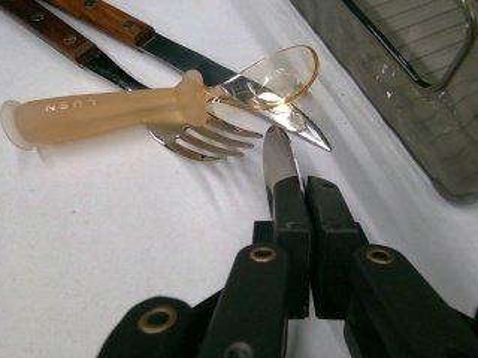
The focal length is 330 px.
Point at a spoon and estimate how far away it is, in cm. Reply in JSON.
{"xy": [56, 120], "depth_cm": 13.0}
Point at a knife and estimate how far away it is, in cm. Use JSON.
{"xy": [139, 39], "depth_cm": 15.9}
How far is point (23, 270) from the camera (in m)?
0.119
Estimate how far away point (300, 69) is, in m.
0.155
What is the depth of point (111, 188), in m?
0.133
